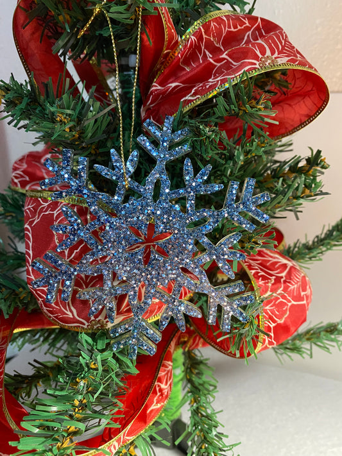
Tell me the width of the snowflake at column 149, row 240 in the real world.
roughly 10.1cm

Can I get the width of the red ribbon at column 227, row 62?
roughly 5.4cm

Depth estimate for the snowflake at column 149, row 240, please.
roughly 26.8cm

